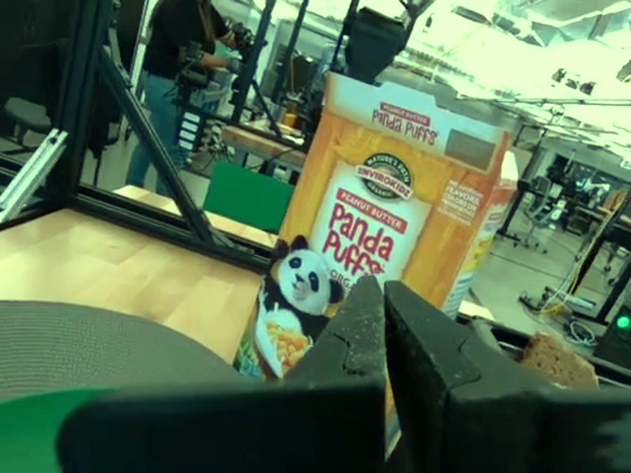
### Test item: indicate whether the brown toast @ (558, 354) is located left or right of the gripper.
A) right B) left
A

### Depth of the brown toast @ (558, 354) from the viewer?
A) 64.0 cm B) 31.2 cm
B

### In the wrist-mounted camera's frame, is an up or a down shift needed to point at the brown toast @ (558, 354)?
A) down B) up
A

